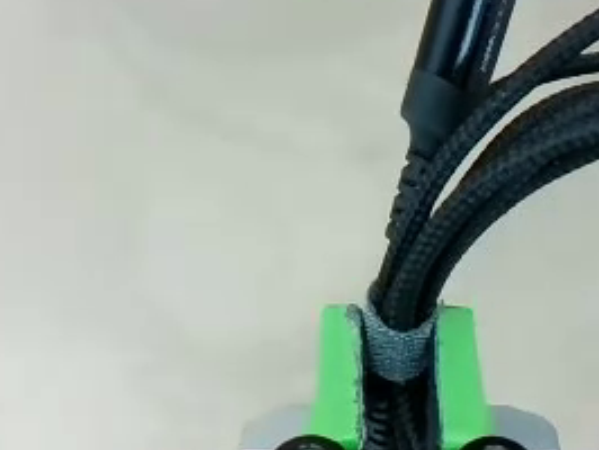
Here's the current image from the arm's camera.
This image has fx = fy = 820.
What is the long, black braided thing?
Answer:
It is a bundled cable.
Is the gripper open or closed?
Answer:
The gripper is closed around something.
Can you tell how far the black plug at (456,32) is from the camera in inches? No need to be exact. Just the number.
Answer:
5
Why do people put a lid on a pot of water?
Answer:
A lid keeps heat in so the water boils faster.
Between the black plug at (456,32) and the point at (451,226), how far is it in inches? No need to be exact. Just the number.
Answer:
1
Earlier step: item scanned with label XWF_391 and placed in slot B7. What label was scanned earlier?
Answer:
The label scanned earlier was XWF_391.
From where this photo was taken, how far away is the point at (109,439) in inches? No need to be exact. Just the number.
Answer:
13
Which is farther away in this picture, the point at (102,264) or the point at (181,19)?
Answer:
point at (102,264)
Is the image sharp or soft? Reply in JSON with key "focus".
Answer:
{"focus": "soft"}
